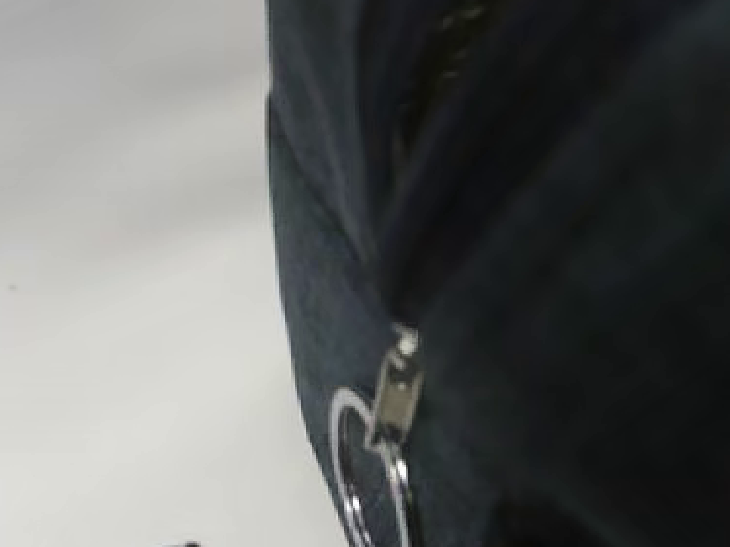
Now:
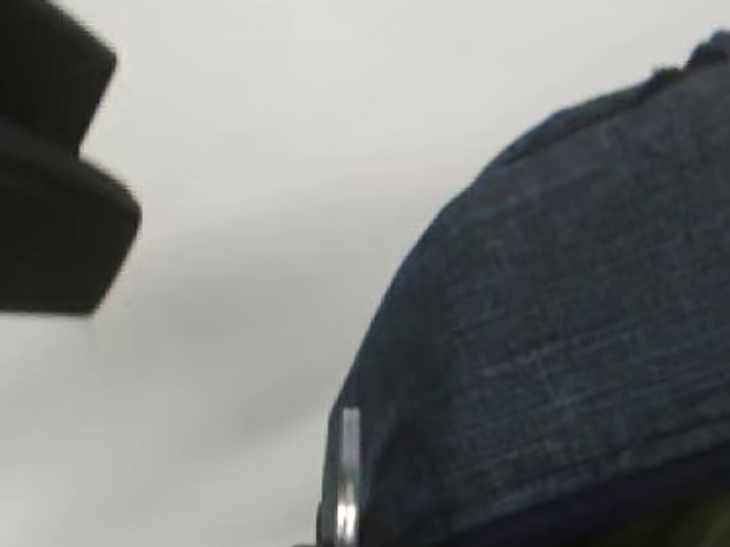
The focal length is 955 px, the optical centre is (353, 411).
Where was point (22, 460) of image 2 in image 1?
out of view
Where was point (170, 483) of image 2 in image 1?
[64, 180]
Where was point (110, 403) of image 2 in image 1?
out of view
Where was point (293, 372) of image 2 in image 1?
[223, 56]
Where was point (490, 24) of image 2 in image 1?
out of view
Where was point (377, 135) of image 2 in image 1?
out of view
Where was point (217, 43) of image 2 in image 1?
out of view
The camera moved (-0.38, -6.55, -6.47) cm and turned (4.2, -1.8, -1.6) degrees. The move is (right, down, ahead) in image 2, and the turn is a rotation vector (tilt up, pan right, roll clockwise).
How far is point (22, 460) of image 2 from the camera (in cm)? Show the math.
Same point in image 1: out of view, so can't triangulate
Estimated depth ≈ 31.9 cm
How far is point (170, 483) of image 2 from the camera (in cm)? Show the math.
Same point in image 1: (64, 180)
Lens distortion: small
Without the rotation = (64, 180) rotated by (-4.2, 1.8, 1.6) degrees = (106, 247)
Disparity in y = 247 − 483 = -236 px
Pixels from centre = 247 − 411 = -164 px
Depth = (focal length × move down − pixels from centre × move ahead) ÷ disparity = (955 × (-6.55) − (-164) × (-6.47)) ÷ (-236) = (-6255.25 − 1061.08) ÷ (-236) = -7316.33 ÷ (-236) = 31.0 cm
